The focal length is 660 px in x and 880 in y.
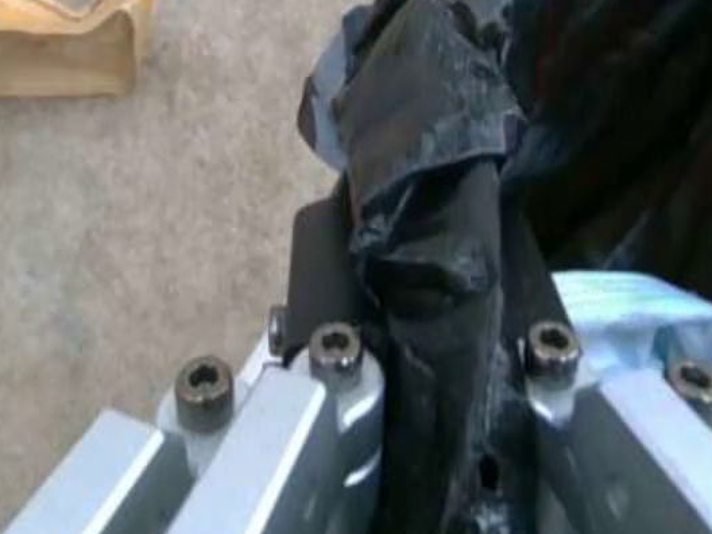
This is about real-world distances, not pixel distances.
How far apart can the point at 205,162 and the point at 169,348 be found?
13.9cm

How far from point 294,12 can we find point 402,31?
598 millimetres

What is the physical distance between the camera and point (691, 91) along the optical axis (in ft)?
0.626

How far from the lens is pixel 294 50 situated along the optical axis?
26.11 inches

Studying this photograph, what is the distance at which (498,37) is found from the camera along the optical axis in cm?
11.9

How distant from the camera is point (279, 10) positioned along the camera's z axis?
68.0 cm

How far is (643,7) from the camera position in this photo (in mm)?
163

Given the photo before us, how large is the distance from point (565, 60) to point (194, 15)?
539 millimetres

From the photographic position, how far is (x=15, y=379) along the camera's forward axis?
443mm

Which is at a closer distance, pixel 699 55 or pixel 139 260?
pixel 699 55

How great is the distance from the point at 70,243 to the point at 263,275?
15.0 centimetres

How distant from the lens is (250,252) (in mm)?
547

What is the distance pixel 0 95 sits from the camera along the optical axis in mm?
523

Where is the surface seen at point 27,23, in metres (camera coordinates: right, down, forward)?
(-0.250, -0.139, 0.483)

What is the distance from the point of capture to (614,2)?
0.515 ft

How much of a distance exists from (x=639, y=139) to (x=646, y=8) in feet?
0.133

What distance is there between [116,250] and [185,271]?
0.054 meters

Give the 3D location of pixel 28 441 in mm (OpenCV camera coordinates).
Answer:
(-213, 85, 430)

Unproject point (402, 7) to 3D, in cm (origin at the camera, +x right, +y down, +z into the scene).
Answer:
(0.9, -3.7, 12.3)
